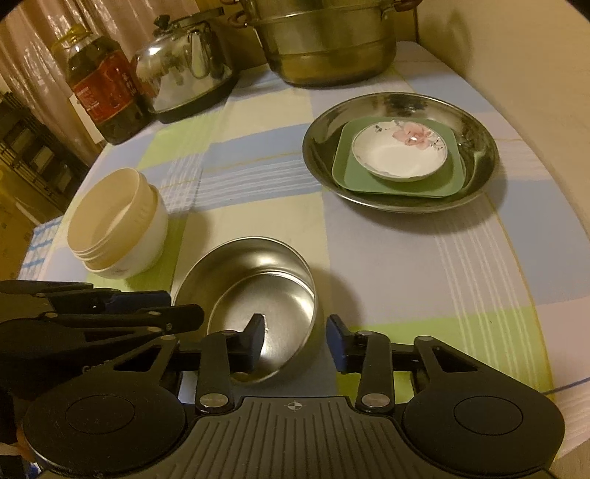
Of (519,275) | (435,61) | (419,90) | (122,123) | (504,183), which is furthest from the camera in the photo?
(122,123)

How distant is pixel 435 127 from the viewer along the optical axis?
0.271m

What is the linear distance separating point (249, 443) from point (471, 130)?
33.4cm

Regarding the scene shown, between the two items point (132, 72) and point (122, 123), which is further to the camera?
point (122, 123)

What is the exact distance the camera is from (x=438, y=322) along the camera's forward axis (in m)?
0.182

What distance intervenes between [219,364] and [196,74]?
0.552m

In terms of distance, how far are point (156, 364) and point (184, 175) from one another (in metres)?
0.365

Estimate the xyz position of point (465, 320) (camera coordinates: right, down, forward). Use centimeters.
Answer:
(13.2, 5.0, 17.6)

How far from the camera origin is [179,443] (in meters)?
0.042

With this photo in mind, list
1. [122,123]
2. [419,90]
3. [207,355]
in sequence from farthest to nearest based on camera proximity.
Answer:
[122,123]
[419,90]
[207,355]

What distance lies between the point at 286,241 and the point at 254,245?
5.2 centimetres

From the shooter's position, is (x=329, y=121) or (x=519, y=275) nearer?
(x=519, y=275)

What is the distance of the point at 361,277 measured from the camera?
221mm

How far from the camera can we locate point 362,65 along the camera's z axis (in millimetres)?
369

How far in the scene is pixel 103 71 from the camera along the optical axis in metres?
0.403

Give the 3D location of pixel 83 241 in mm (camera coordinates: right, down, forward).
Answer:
(-242, -14, 256)

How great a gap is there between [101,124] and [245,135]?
0.429 meters

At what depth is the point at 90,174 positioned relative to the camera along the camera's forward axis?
1.713 feet

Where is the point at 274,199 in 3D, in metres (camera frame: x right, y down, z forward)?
(-0.018, -0.059, 0.297)

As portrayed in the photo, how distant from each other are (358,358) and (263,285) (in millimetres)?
148

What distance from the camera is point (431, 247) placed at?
0.217m

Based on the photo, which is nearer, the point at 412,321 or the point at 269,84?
the point at 412,321

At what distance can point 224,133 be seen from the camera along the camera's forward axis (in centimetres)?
41.6
